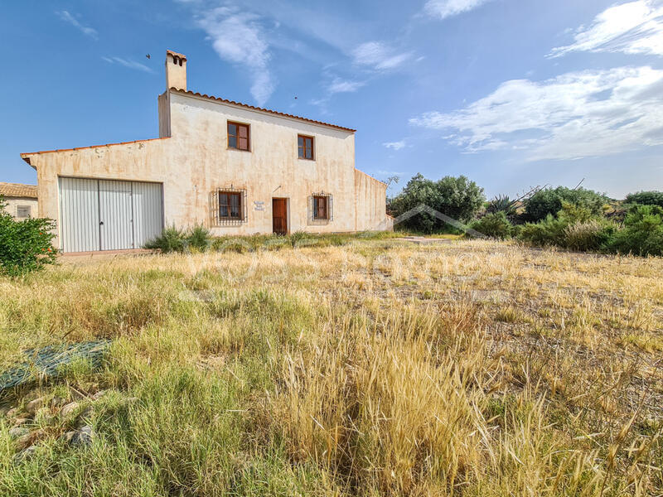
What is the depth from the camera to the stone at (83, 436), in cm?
145.5
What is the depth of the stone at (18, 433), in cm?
154.2
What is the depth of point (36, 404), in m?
1.776
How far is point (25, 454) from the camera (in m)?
1.382
